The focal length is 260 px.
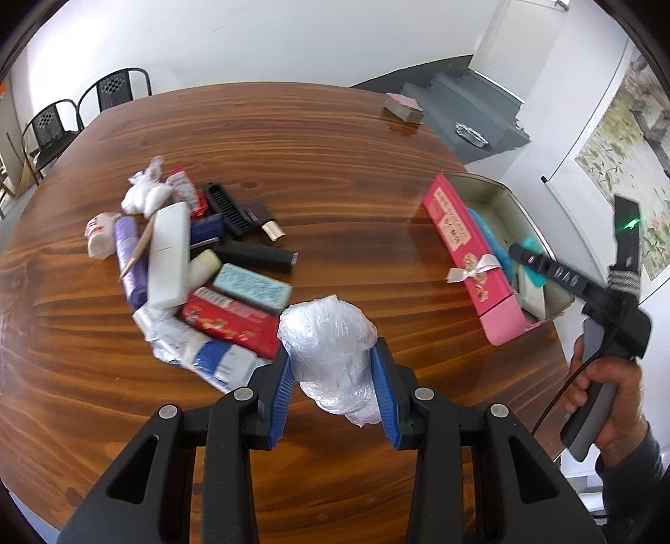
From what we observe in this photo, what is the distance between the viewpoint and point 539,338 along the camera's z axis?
0.906ft

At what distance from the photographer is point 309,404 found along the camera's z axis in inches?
7.60

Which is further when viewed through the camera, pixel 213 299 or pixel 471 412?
pixel 213 299

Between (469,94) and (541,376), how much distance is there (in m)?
1.772

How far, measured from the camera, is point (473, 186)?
363mm

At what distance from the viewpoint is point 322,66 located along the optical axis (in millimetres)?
1349

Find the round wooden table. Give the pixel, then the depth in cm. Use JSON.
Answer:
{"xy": [335, 147], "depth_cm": 39.8}

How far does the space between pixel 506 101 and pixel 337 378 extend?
1844 mm

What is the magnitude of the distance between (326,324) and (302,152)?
34.4cm

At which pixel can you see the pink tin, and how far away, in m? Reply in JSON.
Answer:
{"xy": [465, 247], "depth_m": 0.286}

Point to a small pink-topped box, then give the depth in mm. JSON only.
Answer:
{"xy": [404, 109], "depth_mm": 516}

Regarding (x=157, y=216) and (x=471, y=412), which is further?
(x=157, y=216)

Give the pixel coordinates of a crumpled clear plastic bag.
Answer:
[331,352]

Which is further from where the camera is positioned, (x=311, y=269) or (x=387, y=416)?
(x=311, y=269)

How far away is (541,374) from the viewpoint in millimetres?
246

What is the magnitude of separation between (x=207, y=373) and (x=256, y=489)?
103 mm

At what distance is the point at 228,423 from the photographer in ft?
0.202

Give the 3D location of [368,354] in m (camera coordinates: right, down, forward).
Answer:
(0.017, 0.034, 0.114)

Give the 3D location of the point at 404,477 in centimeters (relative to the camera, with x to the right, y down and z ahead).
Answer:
(6.4, 17.1, 16.8)

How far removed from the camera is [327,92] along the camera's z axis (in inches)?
22.19

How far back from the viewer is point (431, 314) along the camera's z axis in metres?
0.260
